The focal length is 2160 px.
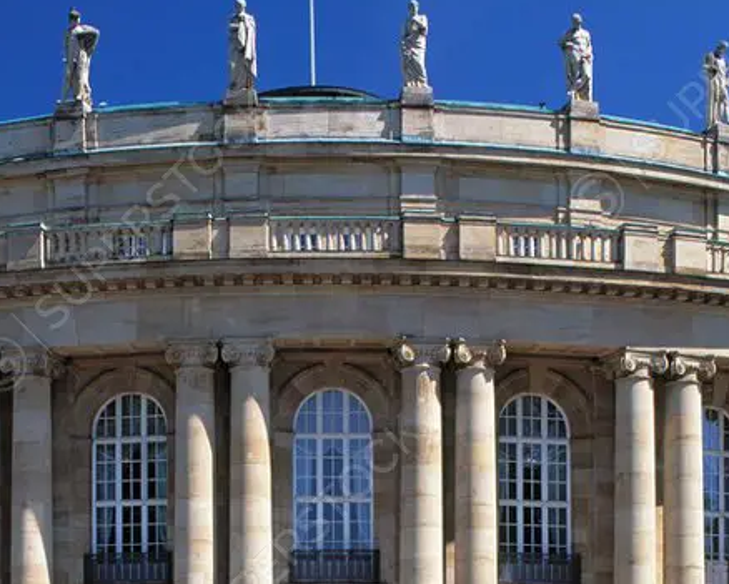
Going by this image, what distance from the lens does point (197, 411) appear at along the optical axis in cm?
4872

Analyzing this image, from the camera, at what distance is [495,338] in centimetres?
4939

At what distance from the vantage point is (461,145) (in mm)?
54013

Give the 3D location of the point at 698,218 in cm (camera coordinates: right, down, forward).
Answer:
(867, -189, 5676)

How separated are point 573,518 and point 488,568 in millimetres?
3867

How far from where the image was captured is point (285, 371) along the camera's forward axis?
50342mm

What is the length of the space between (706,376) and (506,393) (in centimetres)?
468

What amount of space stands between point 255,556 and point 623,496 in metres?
8.67

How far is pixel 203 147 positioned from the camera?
5386 centimetres

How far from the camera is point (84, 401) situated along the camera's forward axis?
51.3 m

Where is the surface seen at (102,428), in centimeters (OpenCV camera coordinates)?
(-629, 327, 5159)

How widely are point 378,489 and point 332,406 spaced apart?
2295mm

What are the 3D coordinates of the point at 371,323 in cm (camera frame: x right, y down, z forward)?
(17, 72, 4898)

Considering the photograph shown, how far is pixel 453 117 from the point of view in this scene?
54.8 metres

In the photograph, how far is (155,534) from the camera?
50651 millimetres

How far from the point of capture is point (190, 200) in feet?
178

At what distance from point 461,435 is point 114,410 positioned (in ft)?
28.2

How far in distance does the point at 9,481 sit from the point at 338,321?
8716mm
